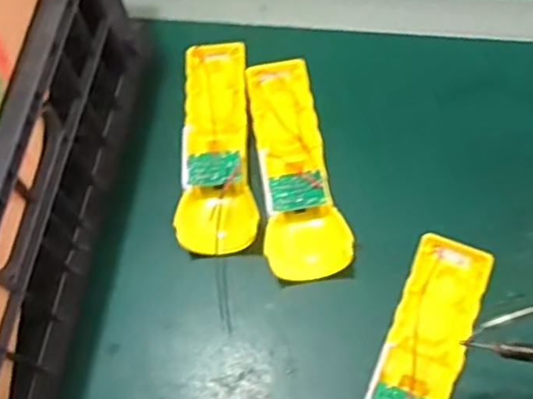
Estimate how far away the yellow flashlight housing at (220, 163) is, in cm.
41.7
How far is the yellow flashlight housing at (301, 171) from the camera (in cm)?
40.0
